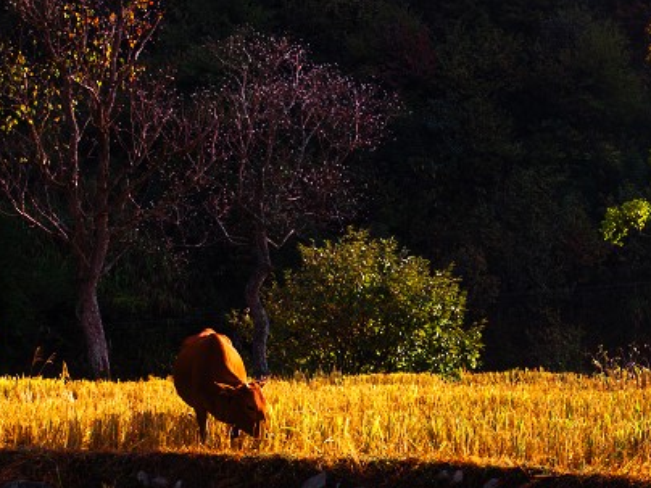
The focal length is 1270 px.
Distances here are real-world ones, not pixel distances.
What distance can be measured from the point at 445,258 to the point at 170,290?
23.0 feet

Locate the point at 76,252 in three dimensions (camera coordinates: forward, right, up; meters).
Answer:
(20.91, -3.98, -0.13)

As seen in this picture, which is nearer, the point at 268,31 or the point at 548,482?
the point at 548,482

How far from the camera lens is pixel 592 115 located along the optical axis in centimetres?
3635

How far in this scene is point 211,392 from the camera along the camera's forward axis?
10600 mm

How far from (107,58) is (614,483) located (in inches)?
566

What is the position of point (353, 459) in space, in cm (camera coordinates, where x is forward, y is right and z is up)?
(928, 21, -157)

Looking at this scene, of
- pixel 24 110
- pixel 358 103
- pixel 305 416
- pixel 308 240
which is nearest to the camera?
pixel 305 416

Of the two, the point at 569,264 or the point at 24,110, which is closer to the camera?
the point at 24,110

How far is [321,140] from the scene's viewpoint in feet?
96.7

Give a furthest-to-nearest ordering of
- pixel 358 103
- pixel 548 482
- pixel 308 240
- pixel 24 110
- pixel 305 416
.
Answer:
pixel 308 240 > pixel 358 103 > pixel 24 110 > pixel 305 416 > pixel 548 482

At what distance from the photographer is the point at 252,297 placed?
77.4ft

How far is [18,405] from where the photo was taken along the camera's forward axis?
13.5 meters

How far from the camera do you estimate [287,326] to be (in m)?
21.4

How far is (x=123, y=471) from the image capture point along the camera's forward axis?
396 inches

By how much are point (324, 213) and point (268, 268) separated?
2249 mm

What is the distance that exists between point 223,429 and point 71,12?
12.1 m

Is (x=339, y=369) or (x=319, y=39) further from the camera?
(x=319, y=39)

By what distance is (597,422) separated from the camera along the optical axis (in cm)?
1029

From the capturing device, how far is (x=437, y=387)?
1526 cm

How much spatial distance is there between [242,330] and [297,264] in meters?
6.79

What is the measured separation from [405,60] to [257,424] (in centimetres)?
2695

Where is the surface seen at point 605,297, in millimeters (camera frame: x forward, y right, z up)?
(32773, 7307, -1397)
